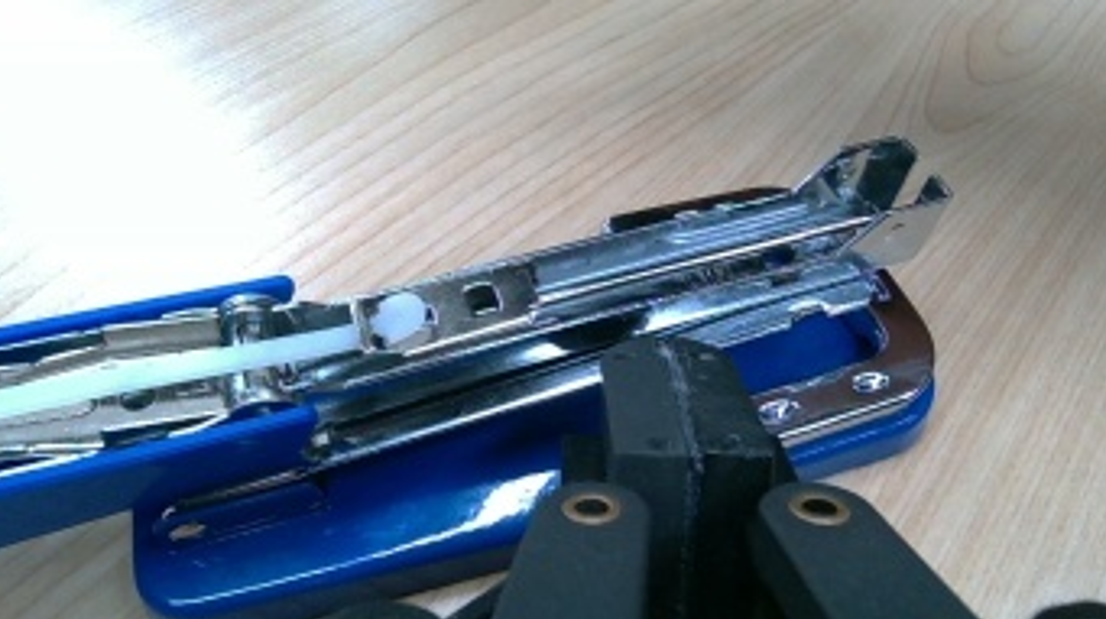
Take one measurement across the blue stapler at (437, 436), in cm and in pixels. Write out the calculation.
Real size: about 4.3 cm
Opposite edges: (406, 290), (467, 575)
Apparent size = sqrt((467 - 406)^2 + (575 - 290)^2) = 291 px
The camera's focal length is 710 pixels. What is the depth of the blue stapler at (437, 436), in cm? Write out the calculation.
Distance from the camera = focal length * real size / apparent size = 710 * 4.3 / 291 = 10.5 cm
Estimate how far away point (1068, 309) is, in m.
0.15
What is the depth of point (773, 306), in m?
0.11
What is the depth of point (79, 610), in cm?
10.3
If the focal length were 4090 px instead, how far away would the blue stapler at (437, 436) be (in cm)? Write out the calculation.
Distance from the camera = focal length * real size / apparent size = 4090 * 4.3 / 291 = 60.4 cm
